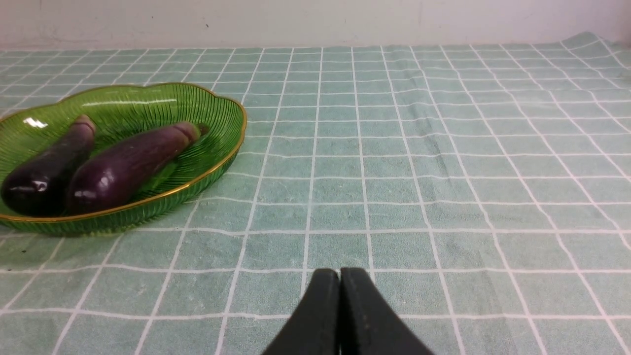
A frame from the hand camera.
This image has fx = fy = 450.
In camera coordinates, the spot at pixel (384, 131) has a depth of 49.4 cm.
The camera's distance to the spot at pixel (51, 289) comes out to 30.7 cm.
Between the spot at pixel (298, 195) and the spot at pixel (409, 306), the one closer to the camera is the spot at pixel (409, 306).
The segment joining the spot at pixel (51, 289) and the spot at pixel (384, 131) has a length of 34.1 cm.
